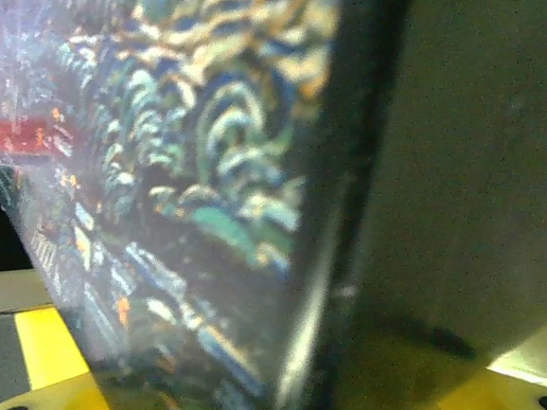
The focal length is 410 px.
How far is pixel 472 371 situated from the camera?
0.072 m

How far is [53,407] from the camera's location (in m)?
0.065

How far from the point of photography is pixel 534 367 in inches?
3.76

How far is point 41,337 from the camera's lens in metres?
0.106

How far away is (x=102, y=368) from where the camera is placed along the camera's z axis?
0.237 feet

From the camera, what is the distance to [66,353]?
0.104m

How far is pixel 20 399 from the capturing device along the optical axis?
68 mm

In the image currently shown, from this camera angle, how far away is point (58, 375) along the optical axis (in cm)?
10.3
